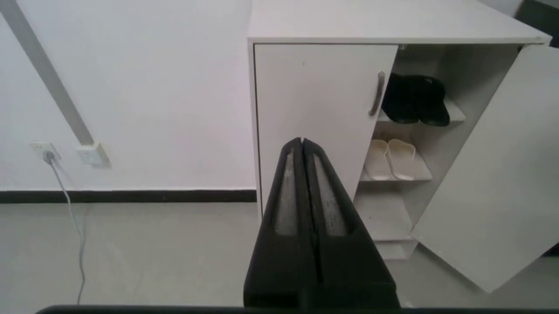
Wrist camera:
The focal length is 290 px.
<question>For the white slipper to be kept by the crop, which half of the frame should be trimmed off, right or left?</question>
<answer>left</answer>
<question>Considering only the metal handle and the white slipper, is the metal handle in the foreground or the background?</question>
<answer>the foreground</answer>
